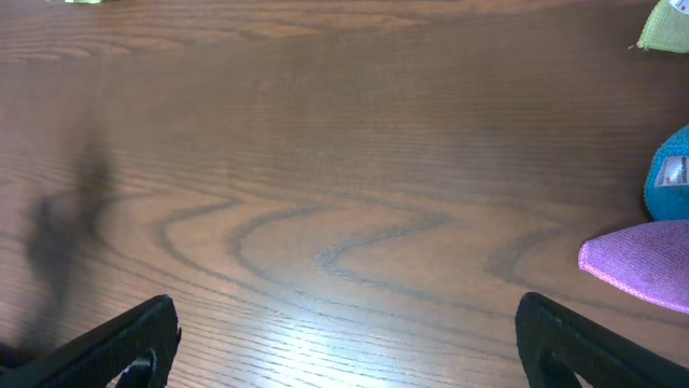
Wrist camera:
If the gripper moves 0.08 m in the direction it points, is it still short of the tagged lime-green cloth seen at (665, 30), or not?
A. Yes
B. No
Answer: A
how far left-right is the tagged lime-green cloth seen at (665, 30) relative to the hand
A. right: 0.223 m
B. left: 0.223 m
Answer: A
Give me the side offset to the blue cloth seen at (665, 198), measured from the fingertips.
A. right: 0.213 m
B. left: 0.213 m
Answer: A
how far forward along the gripper's pointing direction is the blue cloth seen at (665, 198) relative to the finger tips
A. 0.135 m
B. 0.191 m
Answer: A
Relative to the hand, does the purple cloth seen at (635, 258) fall on the left or right?
A. right
B. left
Answer: A
Would you say the small white tag seen at (673, 168) is left or right of the gripper?
A. right
B. left
Answer: A
How far forward along the gripper's axis does the small white tag seen at (673, 168) sit relative to the gripper's fingertips?
A. 0.046 m
B. 0.081 m
C. 0.143 m
Answer: C
